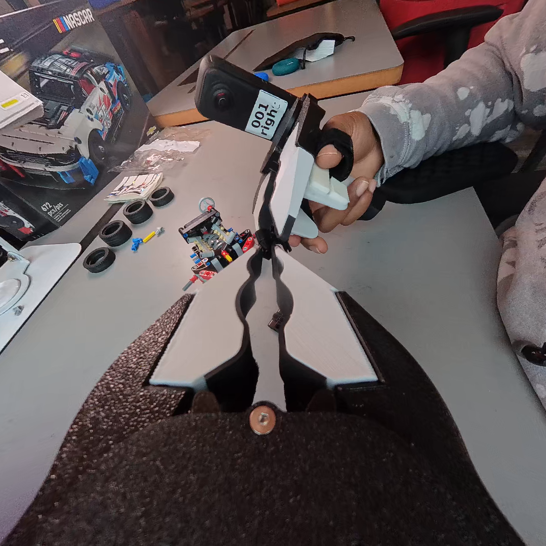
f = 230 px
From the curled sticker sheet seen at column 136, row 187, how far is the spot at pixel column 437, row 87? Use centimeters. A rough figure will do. About 51 cm.
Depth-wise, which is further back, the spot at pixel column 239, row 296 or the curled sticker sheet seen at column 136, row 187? The curled sticker sheet seen at column 136, row 187.
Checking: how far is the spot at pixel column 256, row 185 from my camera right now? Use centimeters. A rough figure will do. About 40 cm.
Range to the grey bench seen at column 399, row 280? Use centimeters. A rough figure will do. About 23 cm.
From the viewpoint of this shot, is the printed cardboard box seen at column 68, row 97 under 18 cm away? No.
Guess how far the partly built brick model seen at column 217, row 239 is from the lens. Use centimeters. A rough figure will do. About 29 cm.
